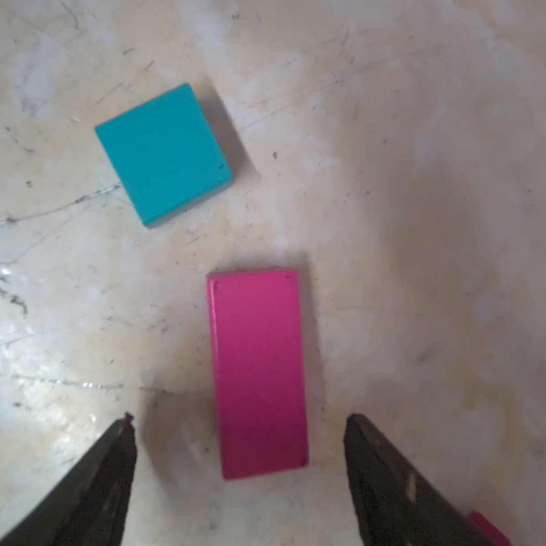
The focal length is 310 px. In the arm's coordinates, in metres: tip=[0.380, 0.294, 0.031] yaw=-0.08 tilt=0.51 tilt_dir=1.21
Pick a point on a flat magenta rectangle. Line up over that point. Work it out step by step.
Flat magenta rectangle: at (258, 372)
Going straight down, the gripper lands at: (236, 444)
Error right in the picture ≈ 0.007 m
Error up in the picture ≈ 0.021 m
Picture right, in the arm's axes = (cos(yaw), sin(yaw)) = (cos(-0.08), sin(-0.08)) = (0.997, -0.080)
Picture up, in the arm's axes = (-sin(yaw), cos(yaw)) = (0.080, 0.997)
Move = error right · picture right + error up · picture up = 0.007 · (0.997, -0.080) + 0.021 · (0.080, 0.997) = (0.009, 0.020) m
Target = tip + move = (0.380, 0.294) + (0.009, 0.020) = (0.389, 0.314) m
Length of the move = √(0.009² + 0.020²) = 0.022 m
Lined up to begin with (within 0.02 m)? 0.022 ≥ 0.02, so no
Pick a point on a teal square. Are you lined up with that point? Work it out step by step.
Teal square: at (163, 154)
Going straight down, the gripper lands at: (236, 444)
Error right in the picture ≈ -0.023 m
Error up in the picture ≈ 0.082 m
Picture right, in the arm's axes = (cos(yaw), sin(yaw)) = (cos(-0.08), sin(-0.08)) = (0.997, -0.080)
Picture up, in the arm's axes = (-sin(yaw), cos(yaw)) = (0.080, 0.997)
Move = error right · picture right + error up · picture up = -0.023 · (0.997, -0.080) + 0.082 · (0.080, 0.997) = (-0.016, 0.084) m
Target = tip + move = (0.380, 0.294) + (-0.016, 0.084) = (0.364, 0.378) m
Length of the move = √((-0.016)² + 0.084²) = 0.086 m
Lined up (within 0.02 m)? 0.086 ≥ 0.02, so no
